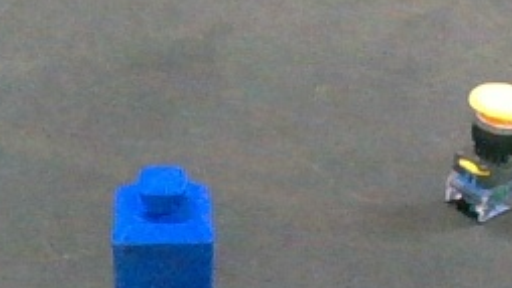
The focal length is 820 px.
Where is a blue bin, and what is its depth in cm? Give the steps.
Location: (162, 244)
Edge pixels: (113, 260), (212, 260)
Size in the image = 212 - 113 = 99 px
Real size ≈ 4.5 cm
Distance = focal length × real size / size in the image = 820 × 4.5 / 99 = 37.3 cm
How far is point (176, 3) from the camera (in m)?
0.845
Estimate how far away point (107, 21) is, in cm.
79.4
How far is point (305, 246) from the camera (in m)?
0.482
